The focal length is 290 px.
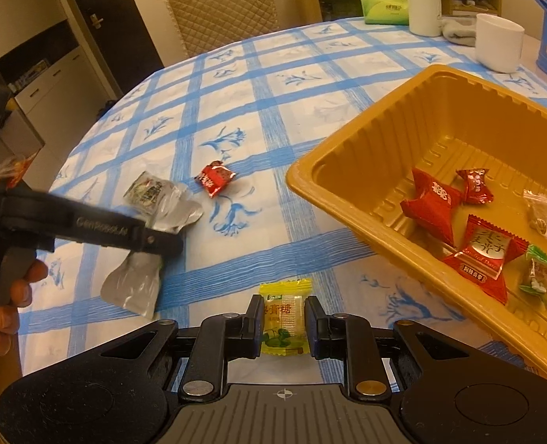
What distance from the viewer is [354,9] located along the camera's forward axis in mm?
1143

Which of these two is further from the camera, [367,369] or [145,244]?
[145,244]

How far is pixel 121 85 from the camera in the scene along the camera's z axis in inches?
106.90

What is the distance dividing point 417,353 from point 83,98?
3106 millimetres

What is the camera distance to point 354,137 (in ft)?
0.607

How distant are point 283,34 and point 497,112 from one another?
0.535 metres

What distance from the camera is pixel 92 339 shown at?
209 mm

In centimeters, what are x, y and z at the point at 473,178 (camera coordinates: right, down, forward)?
(15.4, -3.6, 18.9)

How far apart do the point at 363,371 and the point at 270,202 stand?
0.653 ft

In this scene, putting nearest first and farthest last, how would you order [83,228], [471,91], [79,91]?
[83,228]
[471,91]
[79,91]

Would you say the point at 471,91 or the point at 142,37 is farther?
the point at 142,37

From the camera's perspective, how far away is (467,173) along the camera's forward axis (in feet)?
0.638

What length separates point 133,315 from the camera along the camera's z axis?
0.215 metres

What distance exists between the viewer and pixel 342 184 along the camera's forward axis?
19.1 centimetres

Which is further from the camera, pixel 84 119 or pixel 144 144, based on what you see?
pixel 84 119

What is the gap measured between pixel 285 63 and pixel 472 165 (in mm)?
349

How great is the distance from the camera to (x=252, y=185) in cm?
27.0

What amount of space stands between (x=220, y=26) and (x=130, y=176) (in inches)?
40.63

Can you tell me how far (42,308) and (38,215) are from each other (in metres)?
0.236

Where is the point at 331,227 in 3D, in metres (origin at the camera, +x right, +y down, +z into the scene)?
(0.044, 0.004, 0.220)

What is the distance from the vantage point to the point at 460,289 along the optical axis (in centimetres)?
10.4

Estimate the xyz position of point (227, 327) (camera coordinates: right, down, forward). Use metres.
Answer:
(-0.015, 0.033, 0.089)

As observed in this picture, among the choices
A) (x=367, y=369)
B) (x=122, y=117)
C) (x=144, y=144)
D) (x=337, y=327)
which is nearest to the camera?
(x=367, y=369)
